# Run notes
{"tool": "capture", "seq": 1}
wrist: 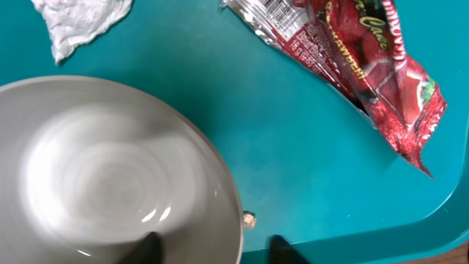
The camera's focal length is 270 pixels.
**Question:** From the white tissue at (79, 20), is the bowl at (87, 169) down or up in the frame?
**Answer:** down

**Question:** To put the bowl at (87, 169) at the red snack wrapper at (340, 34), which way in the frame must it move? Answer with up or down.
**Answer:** up

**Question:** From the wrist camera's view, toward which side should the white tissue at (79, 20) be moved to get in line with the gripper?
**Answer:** right

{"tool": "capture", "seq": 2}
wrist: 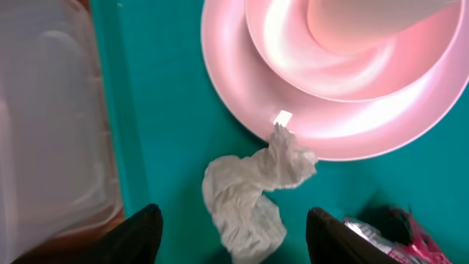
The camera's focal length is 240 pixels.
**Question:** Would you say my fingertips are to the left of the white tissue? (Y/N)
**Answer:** Y

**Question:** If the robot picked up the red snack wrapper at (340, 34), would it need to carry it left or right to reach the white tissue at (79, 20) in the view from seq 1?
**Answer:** left

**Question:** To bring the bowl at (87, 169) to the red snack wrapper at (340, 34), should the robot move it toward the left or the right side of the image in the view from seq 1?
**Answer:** right

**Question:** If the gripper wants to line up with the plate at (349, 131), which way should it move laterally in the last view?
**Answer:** right

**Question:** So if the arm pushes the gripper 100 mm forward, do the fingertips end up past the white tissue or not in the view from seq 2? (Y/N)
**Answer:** Y

